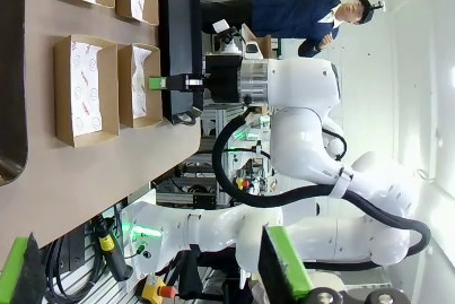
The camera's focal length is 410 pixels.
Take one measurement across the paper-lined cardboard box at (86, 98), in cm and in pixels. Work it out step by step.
Physical span ≈ 15.5 cm
Edge pixels: (85, 36), (87, 144)
Apparent span = √((87 - 85)² + (144 - 36)²) = 108 px
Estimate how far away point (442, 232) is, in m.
2.839
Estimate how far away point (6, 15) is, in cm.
40.2
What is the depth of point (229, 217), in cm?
101.1
